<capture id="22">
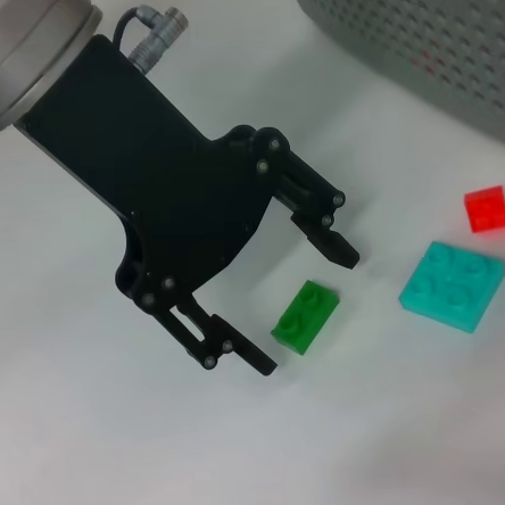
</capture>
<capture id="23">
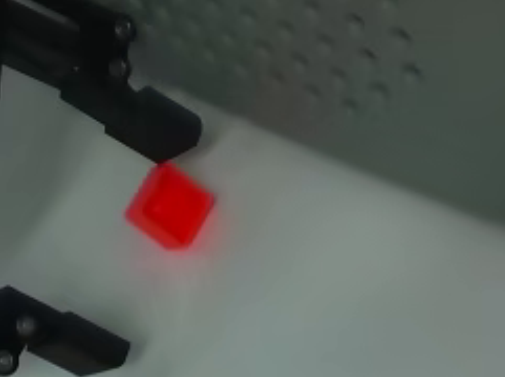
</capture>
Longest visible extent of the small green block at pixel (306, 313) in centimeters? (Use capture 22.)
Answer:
roughly 3.2 centimetres
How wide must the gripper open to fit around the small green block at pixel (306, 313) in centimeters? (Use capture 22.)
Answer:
roughly 1.7 centimetres
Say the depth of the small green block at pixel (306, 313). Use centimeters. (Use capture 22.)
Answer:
roughly 31.1 centimetres
